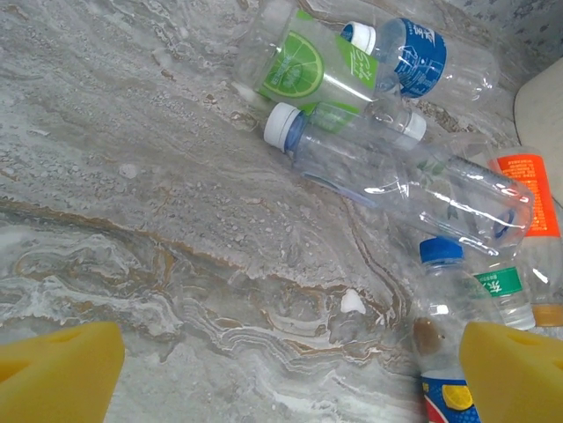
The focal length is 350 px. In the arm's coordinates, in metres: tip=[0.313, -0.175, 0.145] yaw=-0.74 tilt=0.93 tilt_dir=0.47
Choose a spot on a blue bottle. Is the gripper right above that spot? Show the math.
Blue bottle: pixel (422, 57)
Where the gripper would land: (195, 349)
Error right in the picture ≈ 0.156 m
Error up in the picture ≈ 0.235 m
Picture right, in the arm's axes = (cos(yaw), sin(yaw)) = (cos(-0.74), sin(-0.74)) = (0.738, -0.674)
Picture up, in the arm's axes = (-sin(yaw), cos(yaw)) = (0.674, 0.738)
Move = error right × picture right + error up × picture up = 0.156 × (0.738, -0.674) + 0.235 × (0.674, 0.738) = (0.274, 0.068) m
Goal = tip + move = (0.313, -0.175) + (0.274, 0.068) = (0.587, -0.107) m
Distance to move = √(0.274² + 0.068²) = 0.282 m
Lined up (within 0.02 m)? 0.282 ≥ 0.02, so no
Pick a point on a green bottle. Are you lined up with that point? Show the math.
Green bottle: pixel (303, 70)
Where the gripper would land: (195, 349)
Error right in the picture ≈ 0.043 m
Error up in the picture ≈ 0.177 m
Picture right, in the arm's axes = (cos(yaw), sin(yaw)) = (cos(-0.74), sin(-0.74)) = (0.738, -0.674)
Picture up, in the arm's axes = (-sin(yaw), cos(yaw)) = (0.674, 0.738)
Move = error right × picture right + error up × picture up = 0.043 × (0.738, -0.674) + 0.177 × (0.674, 0.738) = (0.151, 0.102) m
Goal = tip + move = (0.313, -0.175) + (0.151, 0.102) = (0.464, -0.073) m
Distance to move = √(0.151² + 0.102²) = 0.182 m
Lined up (within 0.02 m)? 0.182 ≥ 0.02, so no
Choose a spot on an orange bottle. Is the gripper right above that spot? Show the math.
Orange bottle: pixel (542, 201)
Where the gripper would land: (195, 349)
Error right in the picture ≈ 0.272 m
Error up in the picture ≈ 0.121 m
Picture right, in the arm's axes = (cos(yaw), sin(yaw)) = (cos(-0.74), sin(-0.74)) = (0.738, -0.674)
Picture up, in the arm's axes = (-sin(yaw), cos(yaw)) = (0.674, 0.738)
Move = error right × picture right + error up × picture up = 0.272 × (0.738, -0.674) + 0.121 × (0.674, 0.738) = (0.282, -0.094) m
Goal = tip + move = (0.313, -0.175) + (0.282, -0.094) = (0.595, -0.269) m
Distance to move = √(0.282² + (-0.094)²) = 0.297 m
Lined up (within 0.02 m)? 0.297 ≥ 0.02, so no
